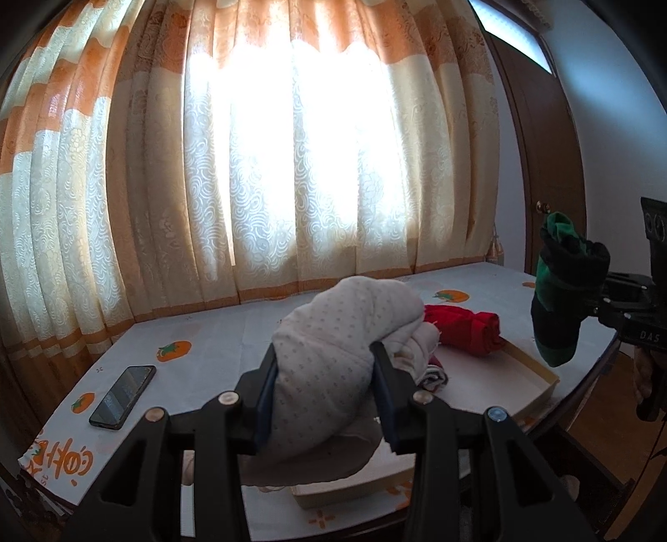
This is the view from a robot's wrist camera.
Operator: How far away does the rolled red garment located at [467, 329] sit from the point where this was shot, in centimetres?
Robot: 31.1 cm
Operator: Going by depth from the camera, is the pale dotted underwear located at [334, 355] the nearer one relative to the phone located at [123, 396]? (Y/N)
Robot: Y
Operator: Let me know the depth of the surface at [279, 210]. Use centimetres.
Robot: 61.6 cm
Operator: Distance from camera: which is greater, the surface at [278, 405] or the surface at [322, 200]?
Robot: the surface at [322, 200]
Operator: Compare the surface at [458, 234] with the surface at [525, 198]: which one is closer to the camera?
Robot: the surface at [458, 234]
